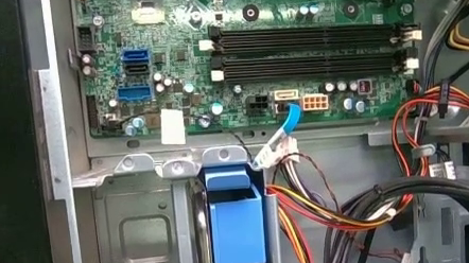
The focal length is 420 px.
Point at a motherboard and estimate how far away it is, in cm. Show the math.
Location: (224, 23)
Edges: (76, 29), (413, 29)
Span in pixels = 413 - 76 = 337 px
Actual span: about 24.0 cm
Distance = focal length * actual span / span in pixels = 420 * 24.0 / 337 = 29.9 cm
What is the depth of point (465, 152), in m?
0.28
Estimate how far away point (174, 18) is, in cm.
29.6
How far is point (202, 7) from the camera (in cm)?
29.9
